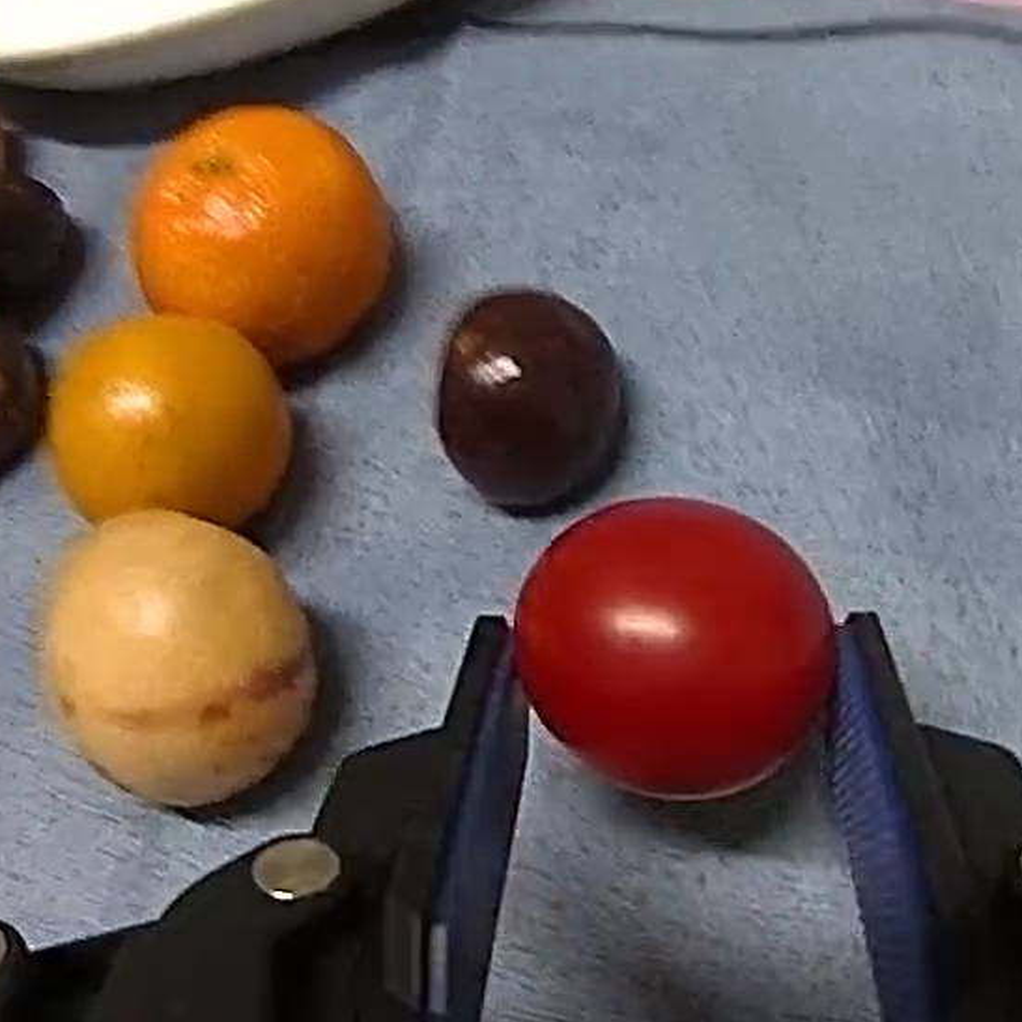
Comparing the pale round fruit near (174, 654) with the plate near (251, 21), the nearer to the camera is the pale round fruit.
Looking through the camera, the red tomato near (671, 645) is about 106 mm away.
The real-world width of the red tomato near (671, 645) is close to 32 mm.
